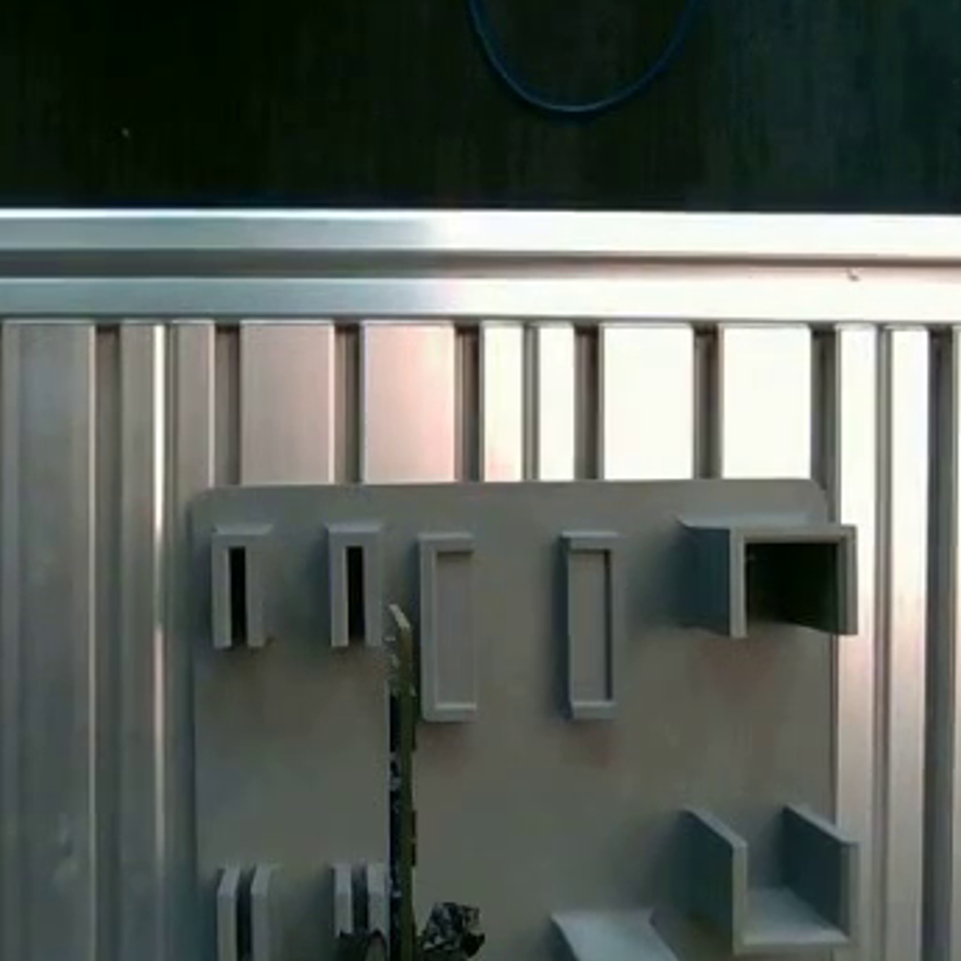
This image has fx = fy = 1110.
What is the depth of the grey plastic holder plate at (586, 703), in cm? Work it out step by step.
Actual span ≈ 20.8 cm
Edge pixels: (196, 781), (831, 781)
Span in the image = 831 - 196 = 635 px
Depth = focal length · actual span / span in the image = 1110 · 20.8 / 635 = 36.4 cm
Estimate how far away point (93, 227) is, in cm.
36.1
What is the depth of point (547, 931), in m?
0.36
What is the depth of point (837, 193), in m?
1.14
